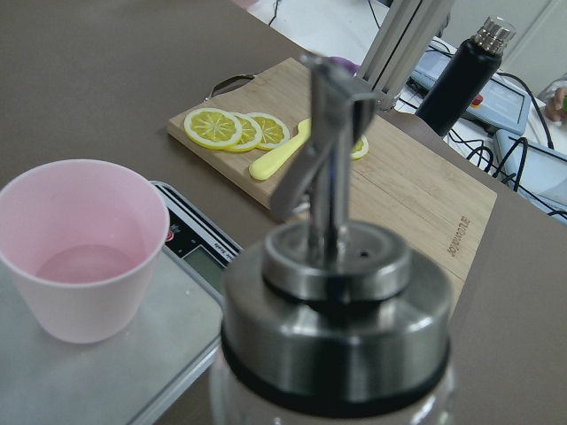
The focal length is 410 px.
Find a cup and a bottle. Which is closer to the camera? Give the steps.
Cup: at (85, 221), depth: about 24.0 cm
Bottle: at (477, 59), depth: about 63.8 cm
Comparison: 24.0 < 63.8
Closer to the camera: cup
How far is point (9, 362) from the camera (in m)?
0.22
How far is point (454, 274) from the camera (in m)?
0.40
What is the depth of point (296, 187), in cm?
14.2
